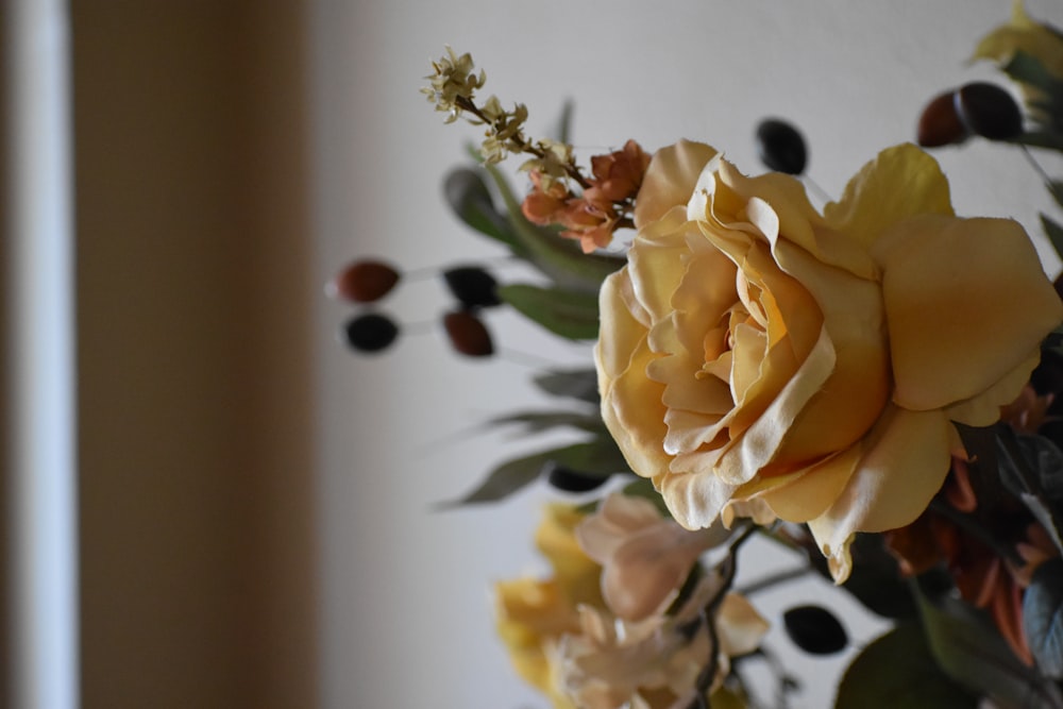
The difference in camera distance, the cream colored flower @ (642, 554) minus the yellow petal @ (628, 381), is 7.5cm.
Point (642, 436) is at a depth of 30.3cm.
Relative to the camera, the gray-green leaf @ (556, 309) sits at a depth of 43.2cm.
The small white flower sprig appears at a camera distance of 33.4cm.
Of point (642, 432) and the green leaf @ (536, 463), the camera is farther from the green leaf @ (536, 463).
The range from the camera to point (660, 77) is 59.9cm.
